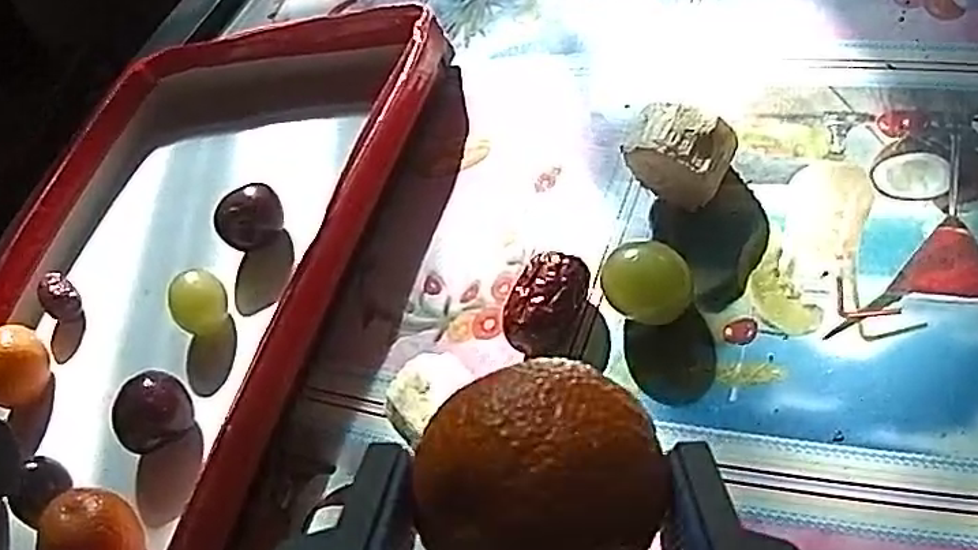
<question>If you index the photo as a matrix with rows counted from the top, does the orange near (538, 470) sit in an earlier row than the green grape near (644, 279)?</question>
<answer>no</answer>
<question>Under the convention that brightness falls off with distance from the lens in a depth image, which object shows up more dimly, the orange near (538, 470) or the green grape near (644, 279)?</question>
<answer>the green grape</answer>
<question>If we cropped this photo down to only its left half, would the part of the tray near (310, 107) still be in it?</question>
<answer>yes</answer>
